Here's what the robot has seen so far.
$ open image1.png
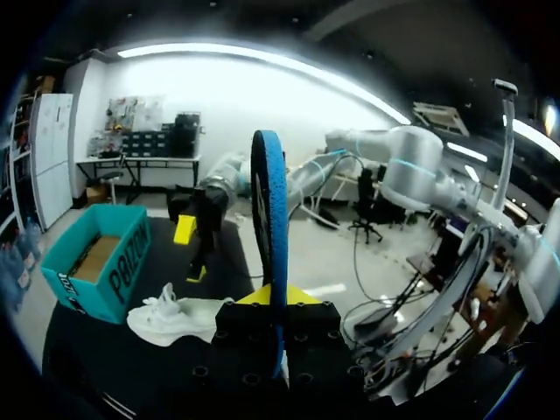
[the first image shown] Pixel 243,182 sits 0.5m from the camera.
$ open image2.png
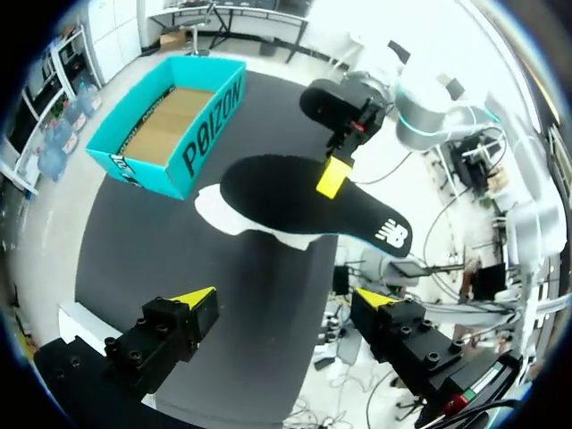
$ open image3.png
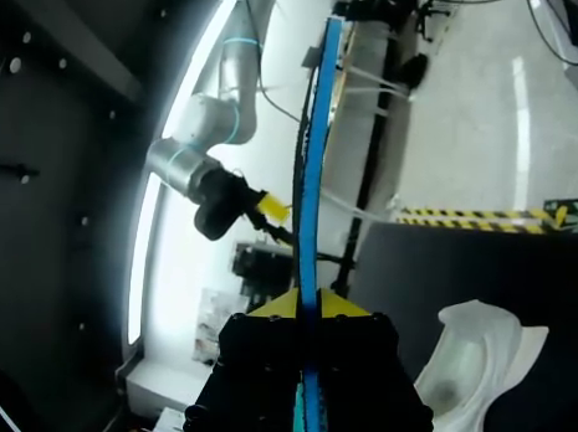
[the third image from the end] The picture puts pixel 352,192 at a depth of 4.0m.
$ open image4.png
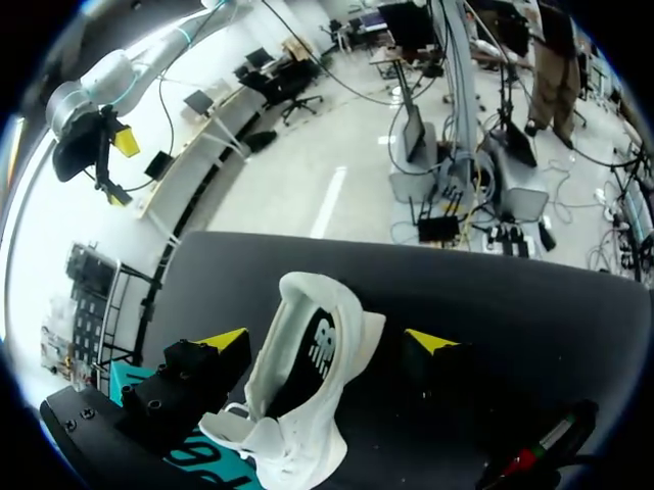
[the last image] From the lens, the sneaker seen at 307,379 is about 0.2m away.
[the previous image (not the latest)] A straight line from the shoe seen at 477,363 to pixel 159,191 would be 3.4m long.
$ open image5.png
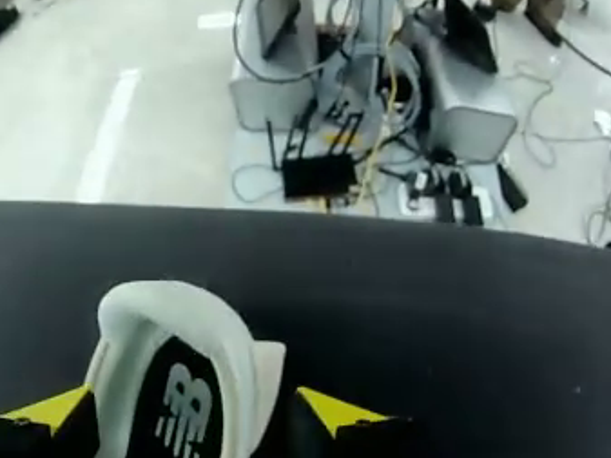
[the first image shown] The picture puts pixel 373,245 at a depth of 2.7m.
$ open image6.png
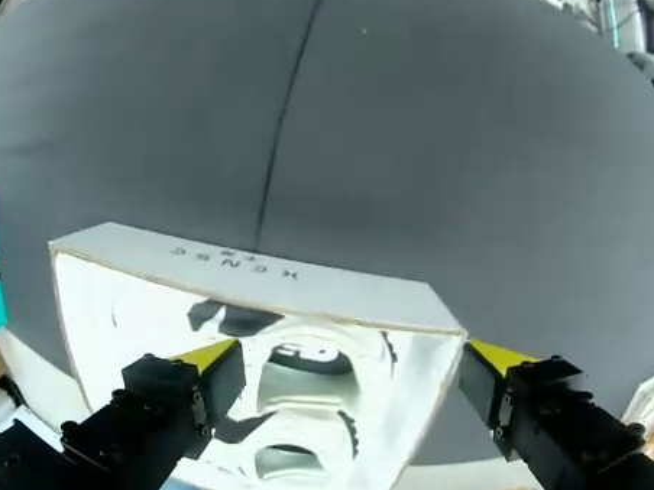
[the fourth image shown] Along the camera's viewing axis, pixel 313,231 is 1.4m out.
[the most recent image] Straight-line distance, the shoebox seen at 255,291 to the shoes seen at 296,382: 0.1m.
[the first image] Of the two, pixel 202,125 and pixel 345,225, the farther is pixel 345,225.
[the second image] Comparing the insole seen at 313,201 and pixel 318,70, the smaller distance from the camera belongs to the insole seen at 313,201.
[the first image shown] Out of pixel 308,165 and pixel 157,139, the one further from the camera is pixel 157,139.
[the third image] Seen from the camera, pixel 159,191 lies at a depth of 3.1m.
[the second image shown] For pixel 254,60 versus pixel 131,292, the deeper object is pixel 254,60.
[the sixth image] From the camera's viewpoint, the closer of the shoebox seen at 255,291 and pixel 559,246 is the shoebox seen at 255,291.
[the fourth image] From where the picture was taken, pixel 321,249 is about 0.3m away.
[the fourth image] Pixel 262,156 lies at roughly 2.3m from the camera.
